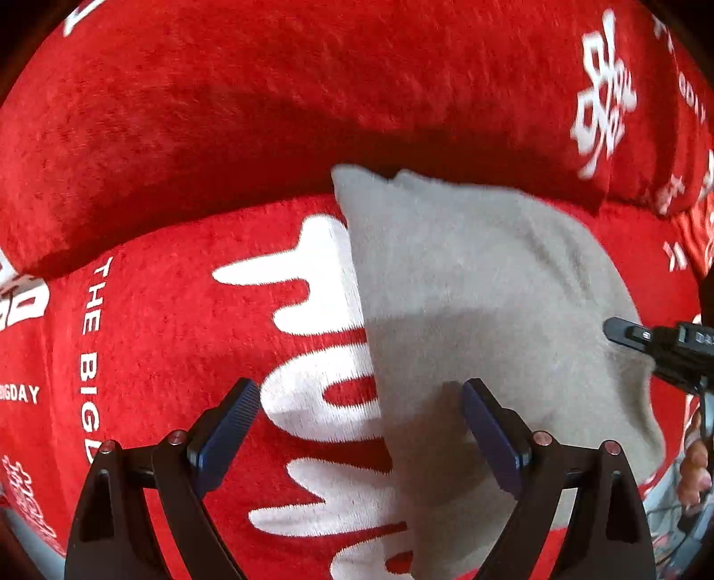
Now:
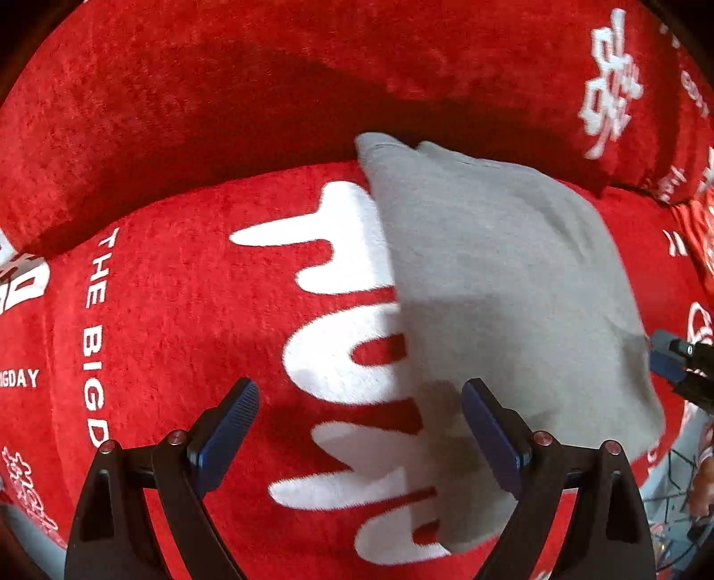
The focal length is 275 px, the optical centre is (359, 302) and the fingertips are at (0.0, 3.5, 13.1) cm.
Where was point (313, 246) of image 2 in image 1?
[289, 286]
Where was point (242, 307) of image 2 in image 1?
[223, 344]
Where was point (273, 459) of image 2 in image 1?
[252, 488]
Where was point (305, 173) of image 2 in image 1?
[286, 208]
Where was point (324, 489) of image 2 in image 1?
[299, 518]
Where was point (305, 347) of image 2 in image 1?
[280, 386]
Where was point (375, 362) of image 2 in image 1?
[347, 403]
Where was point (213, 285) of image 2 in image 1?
[196, 322]
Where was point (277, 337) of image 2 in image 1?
[255, 376]
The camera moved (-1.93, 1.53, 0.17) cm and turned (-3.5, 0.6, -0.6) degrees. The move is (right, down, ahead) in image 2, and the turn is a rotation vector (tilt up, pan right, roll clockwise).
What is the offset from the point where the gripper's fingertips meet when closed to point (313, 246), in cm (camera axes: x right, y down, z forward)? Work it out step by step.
Match in image 1: (289, 286)
Lens distortion: small
Corrected for the turn = (289, 286) rotated by (3.5, -0.6, 0.6) degrees = (286, 268)
Parallax in x = 286 - 313 = -27 px
Pixels from centre = 286 - 359 = -73 px
Depth = (focal length × move right - pixels from centre × move ahead) / parallax = (275 × (-1.93) - (-73) × 0.17) / (-27) = (-530.75 - (-12.41)) / (-27) = -518.34 / (-27) = 19.2 cm
Right of the camera ≈ -3.4 cm
Down from the camera ≈ -4.0 cm
Offset = (right, down, depth) - fingertips = (-3.4, -4.0, 19.2) - (0.0, 3.5, 13.1) = (-3.4, -7.5, 6.1) cm
If I closed now, would that point be between the fingertips? no
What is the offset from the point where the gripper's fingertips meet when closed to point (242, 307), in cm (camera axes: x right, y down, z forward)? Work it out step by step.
Match in image 1: (223, 344)
Lens distortion: too large to triangulate
Depth by eye ≈ 17.6 cm
Right of the camera ≈ -8.1 cm
Down from the camera ≈ 0.3 cm
Offset = (right, down, depth) - fingertips = (-8.1, 0.3, 17.6) - (0.0, 3.5, 13.1) = (-8.1, -3.2, 4.5) cm
If I closed now, would that point be between the fingertips? no
